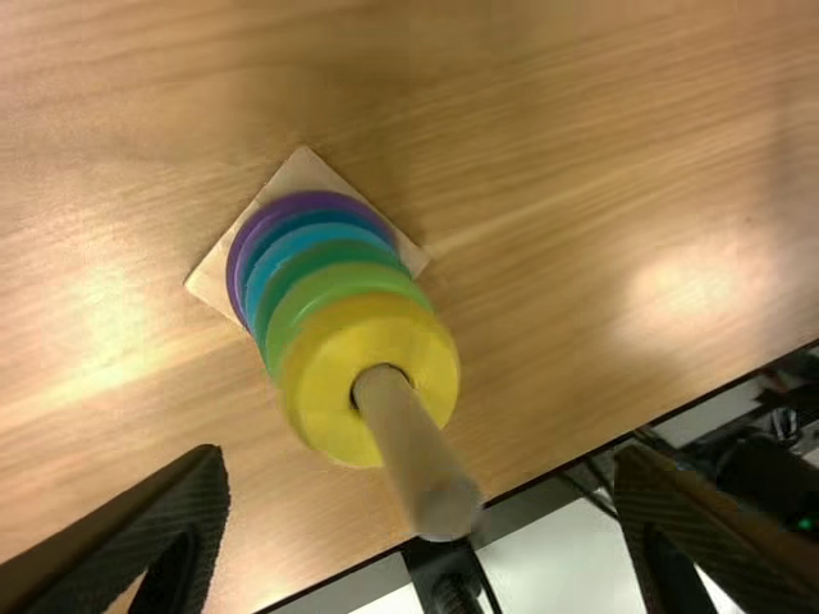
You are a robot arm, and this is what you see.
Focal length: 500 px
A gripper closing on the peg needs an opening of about 0.014 m.
